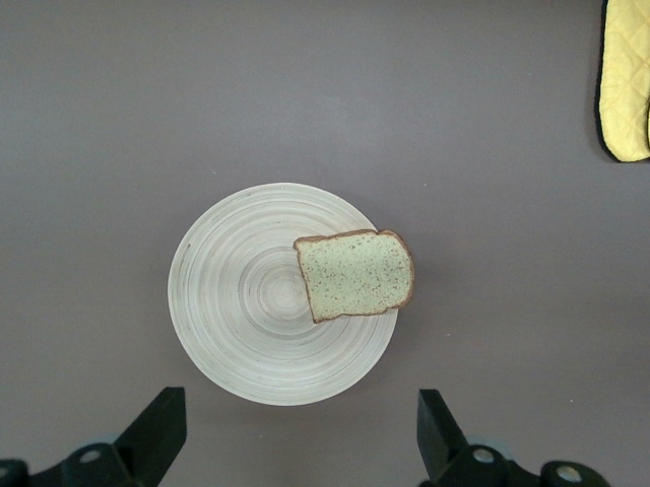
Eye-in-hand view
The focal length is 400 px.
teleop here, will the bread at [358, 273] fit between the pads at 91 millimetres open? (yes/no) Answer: no
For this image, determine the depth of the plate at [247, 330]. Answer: roughly 545 millimetres
